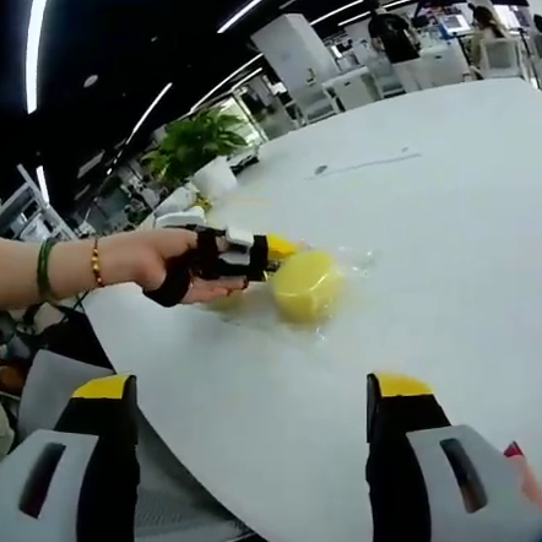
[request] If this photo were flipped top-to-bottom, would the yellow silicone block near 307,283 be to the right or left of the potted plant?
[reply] right
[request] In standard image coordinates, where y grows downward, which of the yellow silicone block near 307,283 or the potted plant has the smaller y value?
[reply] the potted plant
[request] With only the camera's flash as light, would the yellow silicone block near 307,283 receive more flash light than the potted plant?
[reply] yes
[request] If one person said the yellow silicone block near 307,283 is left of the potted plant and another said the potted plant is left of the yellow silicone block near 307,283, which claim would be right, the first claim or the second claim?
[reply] the second claim
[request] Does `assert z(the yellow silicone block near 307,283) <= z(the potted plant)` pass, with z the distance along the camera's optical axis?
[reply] yes
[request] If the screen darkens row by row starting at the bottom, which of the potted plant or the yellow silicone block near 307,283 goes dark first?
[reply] the yellow silicone block
